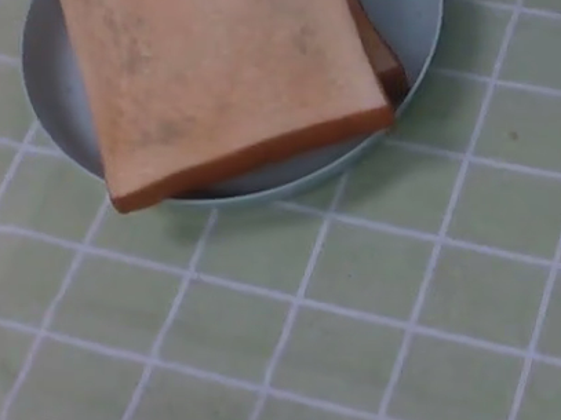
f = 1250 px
Query: Give the depth of point (210, 316) relative to the camera. Tell me briefly.
Result: Point (210, 316) is at a depth of 19.8 inches.
Query: How far is point (437, 355) from point (86, 236)? Tell me briefly.
Result: Point (86, 236) lies at a distance from point (437, 355) of about 6.3 inches.
Query: From the camera, how far is point (437, 355)? Tell me briefly.
Result: The depth of point (437, 355) is 18.6 inches.
